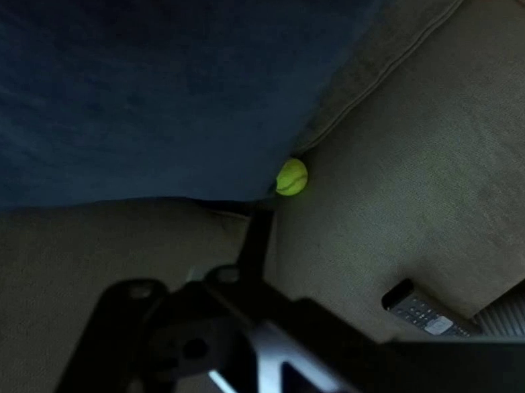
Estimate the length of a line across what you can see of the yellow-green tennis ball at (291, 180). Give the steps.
True span ≈ 5.9 cm
Edge pixels: (284, 195), (301, 161)
Span in the image = √((301 − 284)² + (195 − 161)²) = 38 px
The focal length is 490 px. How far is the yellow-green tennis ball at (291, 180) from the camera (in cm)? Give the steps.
Distance = focal length × true span / span in the image = 490 × 5.9 / 38 = 76.1 cm
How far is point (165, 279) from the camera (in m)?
0.61
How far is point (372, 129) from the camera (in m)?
0.73
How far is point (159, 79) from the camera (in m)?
0.40
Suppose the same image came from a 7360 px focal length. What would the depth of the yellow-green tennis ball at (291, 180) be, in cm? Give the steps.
Distance = focal length × true span / span in the image = 7360 × 5.9 / 38 = 1142.7 cm
